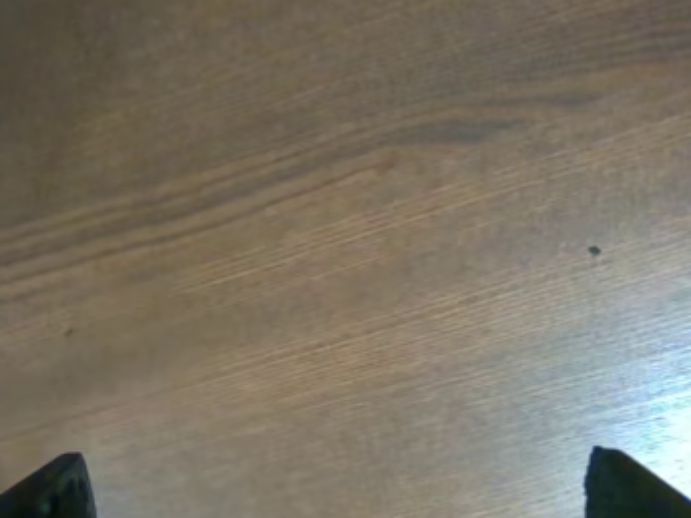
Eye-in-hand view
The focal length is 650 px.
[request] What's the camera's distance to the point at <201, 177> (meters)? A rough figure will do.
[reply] 0.32 meters
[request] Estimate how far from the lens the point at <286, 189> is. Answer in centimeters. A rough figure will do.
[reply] 32 centimeters
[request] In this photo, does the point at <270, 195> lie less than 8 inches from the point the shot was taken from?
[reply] no
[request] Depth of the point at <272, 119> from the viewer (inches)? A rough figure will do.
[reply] 12 inches
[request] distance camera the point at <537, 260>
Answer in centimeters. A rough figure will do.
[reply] 31 centimeters
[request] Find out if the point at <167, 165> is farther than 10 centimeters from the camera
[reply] yes
